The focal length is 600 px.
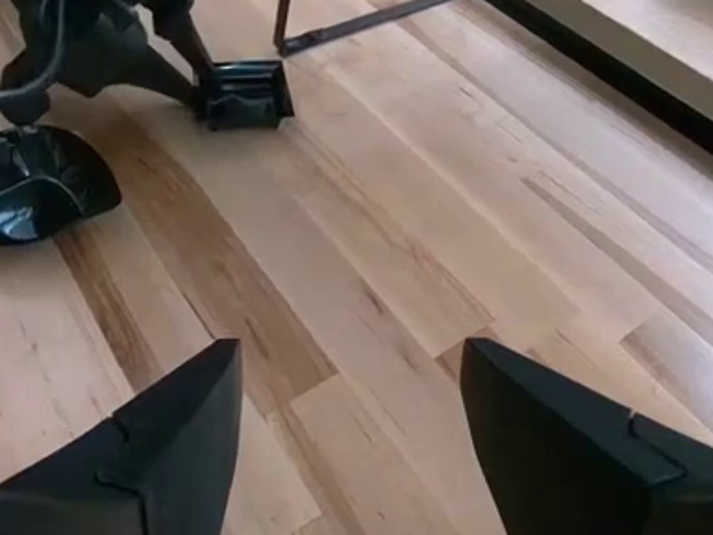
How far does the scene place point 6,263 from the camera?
301mm

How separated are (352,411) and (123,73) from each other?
229mm

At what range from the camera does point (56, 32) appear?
270mm

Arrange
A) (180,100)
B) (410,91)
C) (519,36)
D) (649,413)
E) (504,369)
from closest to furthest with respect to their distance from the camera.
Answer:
(504,369) → (649,413) → (180,100) → (410,91) → (519,36)

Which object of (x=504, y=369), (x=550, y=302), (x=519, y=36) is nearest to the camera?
(x=504, y=369)

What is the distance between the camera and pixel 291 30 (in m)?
0.46

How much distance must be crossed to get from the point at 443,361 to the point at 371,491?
0.08 metres

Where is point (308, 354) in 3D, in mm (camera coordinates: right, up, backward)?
(-24, -43, -294)

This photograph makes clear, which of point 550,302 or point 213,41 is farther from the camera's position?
point 213,41

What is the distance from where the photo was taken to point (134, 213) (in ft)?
1.09

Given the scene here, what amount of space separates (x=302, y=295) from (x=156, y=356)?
8.1cm

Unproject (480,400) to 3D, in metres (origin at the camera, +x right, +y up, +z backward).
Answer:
(0.020, -0.021, -0.099)

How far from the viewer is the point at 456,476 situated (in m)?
0.27

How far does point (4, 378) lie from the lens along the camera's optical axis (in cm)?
26.3

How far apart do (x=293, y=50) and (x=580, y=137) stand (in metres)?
0.22

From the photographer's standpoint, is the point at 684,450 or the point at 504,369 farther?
the point at 504,369

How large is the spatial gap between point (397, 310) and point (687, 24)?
176 millimetres

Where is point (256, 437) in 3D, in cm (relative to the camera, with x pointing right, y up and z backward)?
(-4.5, -7.6, -26.5)

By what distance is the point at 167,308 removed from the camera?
0.981 feet

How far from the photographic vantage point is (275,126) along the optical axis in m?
0.39

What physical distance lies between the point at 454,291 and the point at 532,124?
0.543 ft

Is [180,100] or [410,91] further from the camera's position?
[410,91]

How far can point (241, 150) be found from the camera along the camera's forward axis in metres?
0.38
